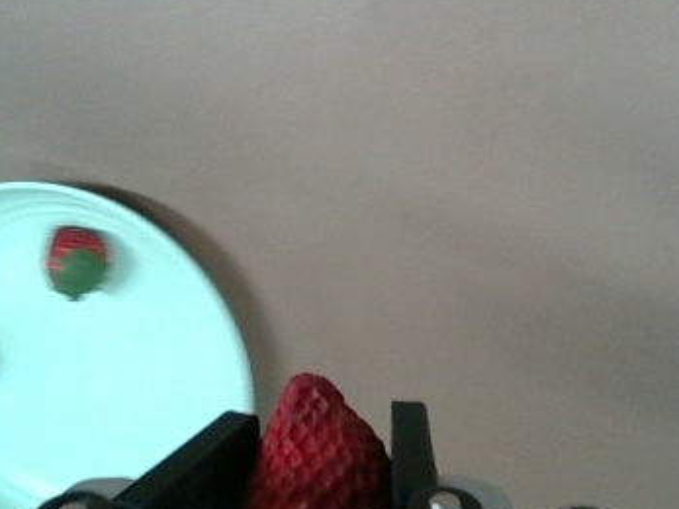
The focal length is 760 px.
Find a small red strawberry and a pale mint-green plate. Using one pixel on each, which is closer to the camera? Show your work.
Small red strawberry: pixel (77, 263), depth ≈ 34.3 cm
Pale mint-green plate: pixel (98, 382), depth ≈ 38.5 cm
Compare the depths: 34.3 < 38.5
Closer: small red strawberry
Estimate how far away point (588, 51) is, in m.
0.32
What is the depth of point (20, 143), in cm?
36.8
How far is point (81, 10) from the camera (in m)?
0.35
